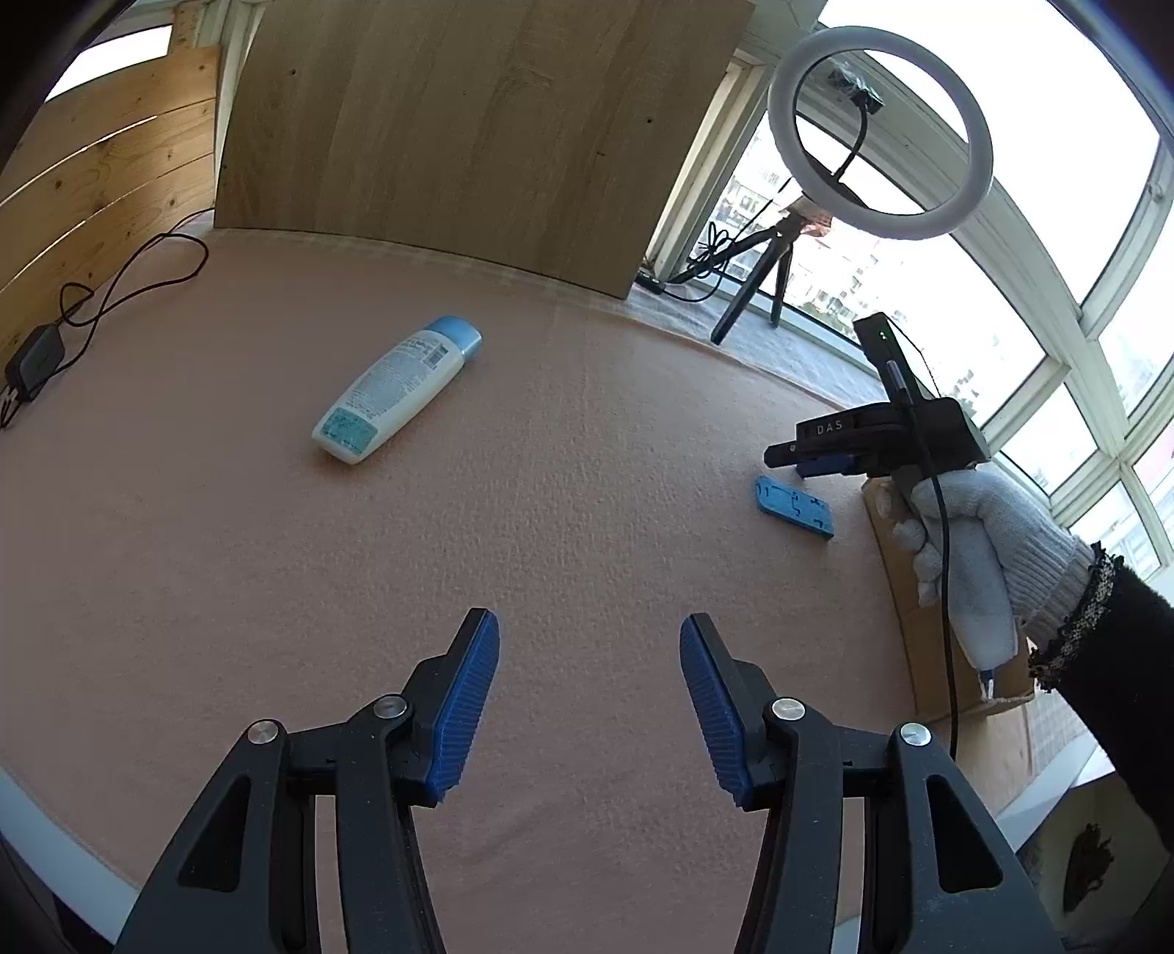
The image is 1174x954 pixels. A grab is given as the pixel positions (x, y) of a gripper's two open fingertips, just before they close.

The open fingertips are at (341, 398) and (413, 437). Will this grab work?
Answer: Yes

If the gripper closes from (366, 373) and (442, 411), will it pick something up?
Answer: Yes

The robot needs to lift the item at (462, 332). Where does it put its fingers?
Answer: [[363, 365], [458, 410]]

